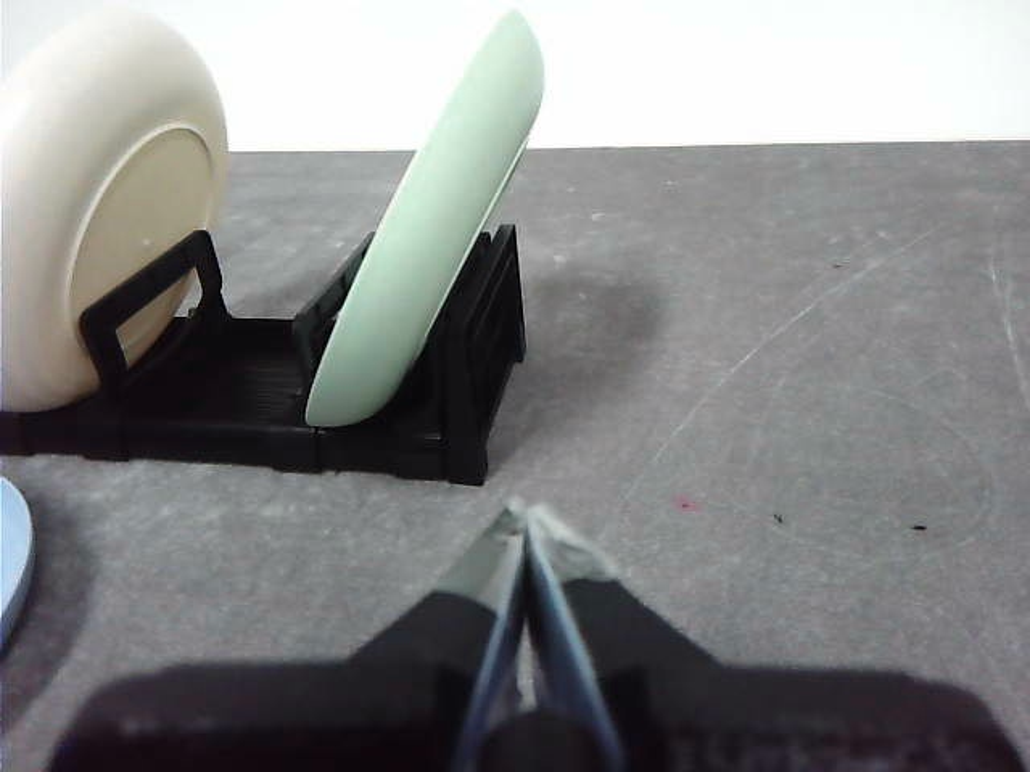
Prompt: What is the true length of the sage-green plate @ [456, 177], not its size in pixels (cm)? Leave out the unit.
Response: 17.2

